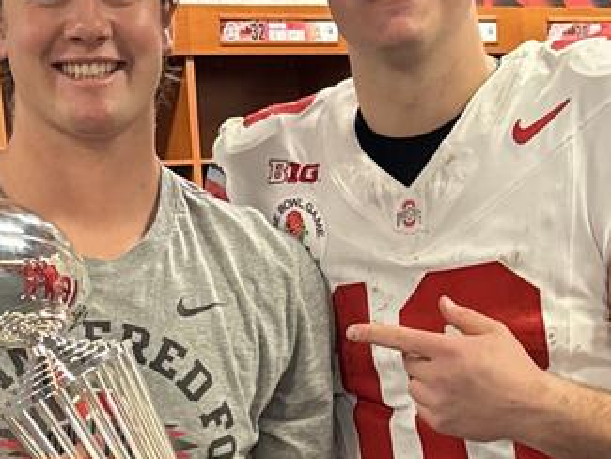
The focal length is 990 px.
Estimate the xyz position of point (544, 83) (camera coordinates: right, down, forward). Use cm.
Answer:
(31, -19, 130)

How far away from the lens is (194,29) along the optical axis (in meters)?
4.79

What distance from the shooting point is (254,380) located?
116cm

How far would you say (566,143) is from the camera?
125 cm

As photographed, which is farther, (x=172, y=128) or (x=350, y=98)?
(x=172, y=128)

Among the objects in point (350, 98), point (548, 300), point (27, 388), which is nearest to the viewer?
point (27, 388)

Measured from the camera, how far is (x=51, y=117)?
1103 mm

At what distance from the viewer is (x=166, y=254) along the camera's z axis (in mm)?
1140

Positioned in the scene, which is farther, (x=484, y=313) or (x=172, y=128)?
(x=172, y=128)

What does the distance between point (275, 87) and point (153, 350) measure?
4.52 meters

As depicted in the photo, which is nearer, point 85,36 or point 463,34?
point 85,36

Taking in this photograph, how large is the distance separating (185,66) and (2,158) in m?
3.72

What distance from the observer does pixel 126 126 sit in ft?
3.71

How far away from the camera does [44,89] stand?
1.09 meters

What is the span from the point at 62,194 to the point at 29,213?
0.71 feet

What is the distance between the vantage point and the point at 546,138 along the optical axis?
4.16 ft

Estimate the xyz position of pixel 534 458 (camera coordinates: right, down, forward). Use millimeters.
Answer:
(287, 286, 1261)

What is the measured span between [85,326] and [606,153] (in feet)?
2.16

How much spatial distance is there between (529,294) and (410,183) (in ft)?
0.70

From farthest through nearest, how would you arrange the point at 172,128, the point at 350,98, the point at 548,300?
the point at 172,128
the point at 350,98
the point at 548,300

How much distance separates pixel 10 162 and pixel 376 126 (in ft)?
1.68

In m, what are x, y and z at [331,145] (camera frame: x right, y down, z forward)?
(0.04, -0.12, 1.43)

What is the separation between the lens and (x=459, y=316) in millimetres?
1018
